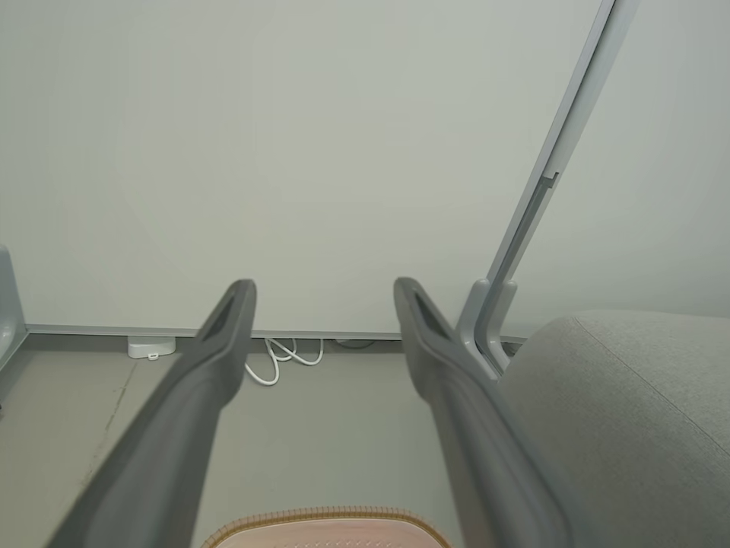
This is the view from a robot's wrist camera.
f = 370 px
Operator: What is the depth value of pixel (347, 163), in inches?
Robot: 25.9
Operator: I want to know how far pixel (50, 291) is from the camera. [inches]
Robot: 24.4
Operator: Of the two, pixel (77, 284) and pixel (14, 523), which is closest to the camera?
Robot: pixel (14, 523)
